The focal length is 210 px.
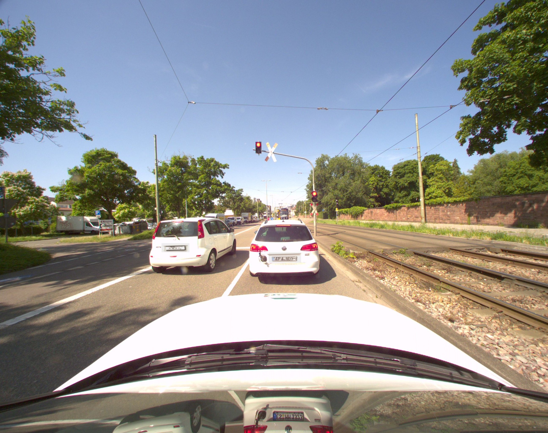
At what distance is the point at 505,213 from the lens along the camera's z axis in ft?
43.5

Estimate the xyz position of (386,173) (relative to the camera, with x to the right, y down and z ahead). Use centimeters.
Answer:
(4172, -1562, 7851)

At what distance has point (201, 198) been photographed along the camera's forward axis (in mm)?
33419

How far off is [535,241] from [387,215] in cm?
2162

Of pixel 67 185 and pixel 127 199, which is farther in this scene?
pixel 127 199

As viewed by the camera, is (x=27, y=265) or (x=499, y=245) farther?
(x=27, y=265)

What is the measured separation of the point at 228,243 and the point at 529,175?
75439 mm

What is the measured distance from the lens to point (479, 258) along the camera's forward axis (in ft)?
20.9

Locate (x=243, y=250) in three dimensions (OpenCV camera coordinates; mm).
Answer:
(-1584, 1591, 9410)

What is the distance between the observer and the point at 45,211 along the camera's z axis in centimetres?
3325

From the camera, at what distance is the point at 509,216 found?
42.9 feet

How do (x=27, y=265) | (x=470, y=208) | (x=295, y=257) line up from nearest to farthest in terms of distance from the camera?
1. (x=295, y=257)
2. (x=27, y=265)
3. (x=470, y=208)

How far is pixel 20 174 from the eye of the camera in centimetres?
2898

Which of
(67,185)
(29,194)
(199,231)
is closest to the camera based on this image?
(199,231)

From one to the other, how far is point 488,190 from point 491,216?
220 feet

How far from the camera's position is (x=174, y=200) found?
23871mm

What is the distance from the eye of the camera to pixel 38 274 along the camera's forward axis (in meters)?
6.56

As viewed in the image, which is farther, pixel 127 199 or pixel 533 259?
pixel 127 199

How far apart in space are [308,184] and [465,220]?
1785 inches

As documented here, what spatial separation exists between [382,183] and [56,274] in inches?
3310

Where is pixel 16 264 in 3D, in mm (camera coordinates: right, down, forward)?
(-9891, 1842, 7766)

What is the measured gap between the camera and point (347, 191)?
5154 centimetres

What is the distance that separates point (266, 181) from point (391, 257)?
143 feet
